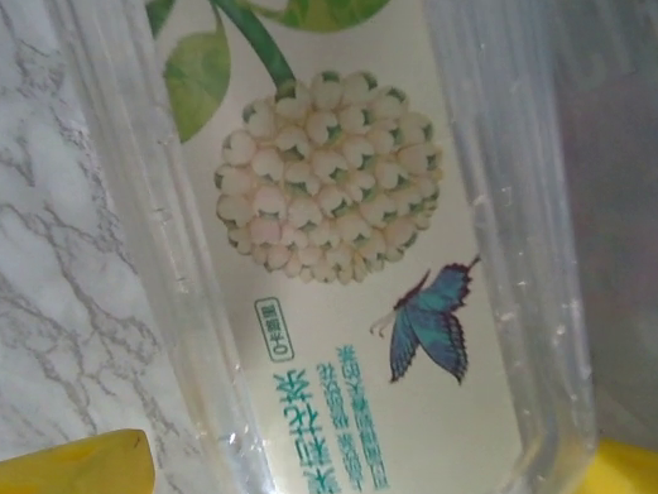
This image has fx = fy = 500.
Question: Distance from camera to the surface at (83, 43): does it exceed 58 millimeters?
Answer: Yes

Question: Give the depth of the surface at (609, 206) relative to the camera. In millimetres, please.
Answer: 111 millimeters

Question: What's the spatial distance between the surface at (83, 43) and the surface at (589, 173)? In millimetres, please.
Answer: 115 millimeters

Question: Tell me how far into the scene the surface at (182, 489) sits, measured from the camera. In millimetres, please.
Answer: 123 millimeters

Question: Checking: how far is the surface at (589, 173) from my camera right now? In millimetres, please.
Answer: 110 millimeters

Question: Report the depth value at the surface at (39, 415). In millimetres, please.
Answer: 122 millimeters

Question: Any idea how far the surface at (609, 206) is from the surface at (145, 226)? In millimetres, please.
Answer: 106 millimeters

